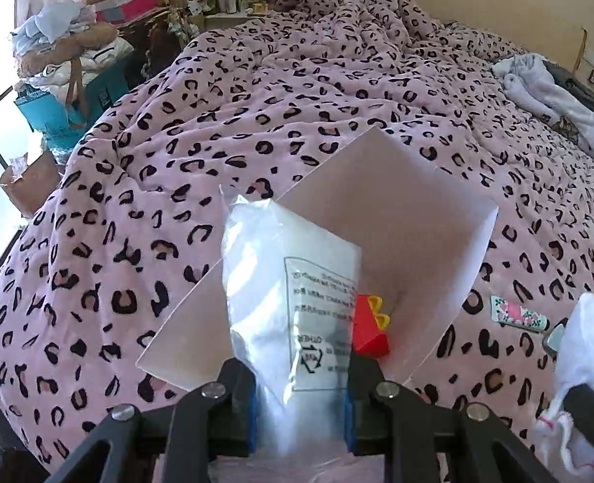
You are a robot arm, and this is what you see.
If you stretched a string from point [296, 273] straight to point [128, 197], how long would it be?
Answer:
40.2 cm.
Would you say point [142, 403] or point [296, 458] is farther from the camera?
Answer:
Point [142, 403].
From the camera's point of view, which is nearer: point [368, 2] or point [296, 273]?
Answer:
Point [296, 273].
Answer this for the image: point [128, 197] closer to the camera than point [272, 235]? Write 1 for yes and 0 for no.
Answer:
0
From where this photo was taken, how far away is point [275, 291]?
Answer:
8.3 cm.
